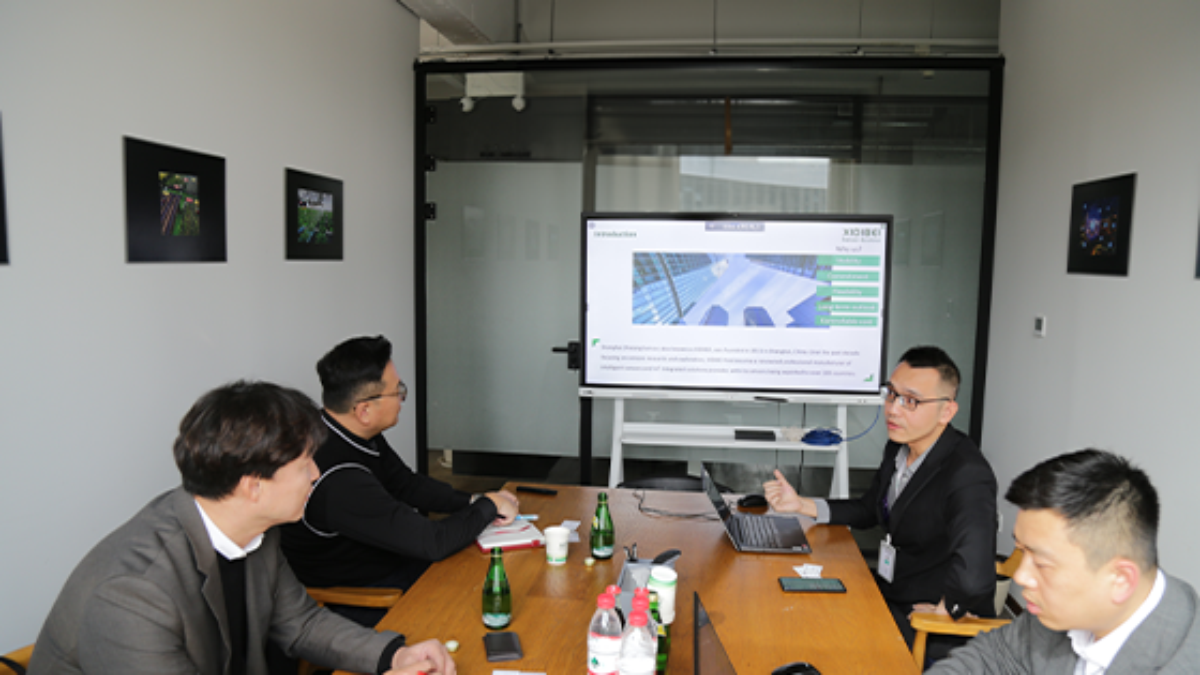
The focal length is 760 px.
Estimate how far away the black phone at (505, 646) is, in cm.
170.6
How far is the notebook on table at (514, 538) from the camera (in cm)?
238.3
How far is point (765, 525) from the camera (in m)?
2.47
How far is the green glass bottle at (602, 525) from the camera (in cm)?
228.5
